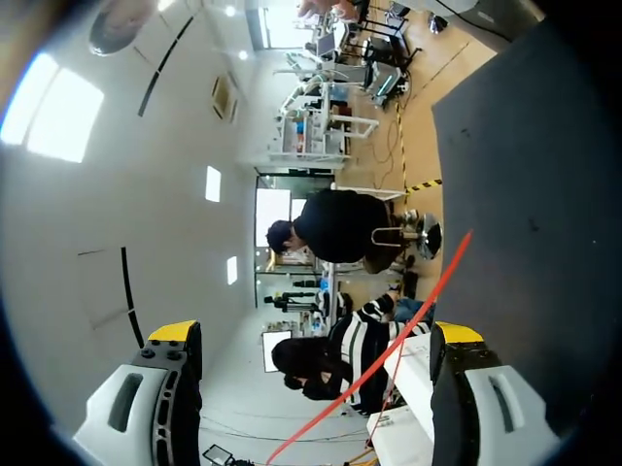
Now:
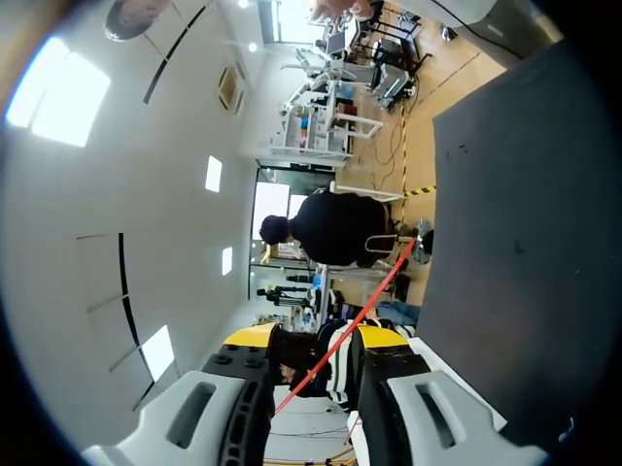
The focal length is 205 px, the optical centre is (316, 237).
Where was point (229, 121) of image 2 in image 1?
[225, 130]
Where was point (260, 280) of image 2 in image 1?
[267, 287]
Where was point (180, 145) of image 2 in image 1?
[177, 156]
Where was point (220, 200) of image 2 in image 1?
[220, 210]
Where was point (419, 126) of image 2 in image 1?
[415, 121]
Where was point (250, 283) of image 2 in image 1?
[256, 292]
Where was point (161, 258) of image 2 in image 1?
[166, 271]
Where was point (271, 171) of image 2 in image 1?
[270, 178]
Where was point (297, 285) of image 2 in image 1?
[305, 291]
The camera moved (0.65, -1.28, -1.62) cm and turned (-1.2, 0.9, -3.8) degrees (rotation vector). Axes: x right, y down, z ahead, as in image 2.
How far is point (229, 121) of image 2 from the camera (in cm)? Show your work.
Same point in image 1: (225, 130)
Lens distortion: too large to triangulate
Depth by eye ≈ 327.4 cm
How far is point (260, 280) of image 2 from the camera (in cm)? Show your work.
Same point in image 1: (267, 287)
Lens distortion: small
Corrected for the turn = (267, 287) rotated by (1.2, -0.9, 3.8) degrees = (261, 279)
Disparity in x = 261 - 260 = 1 px, too small to triangulate
Depth by eye ≈ 571.5 cm
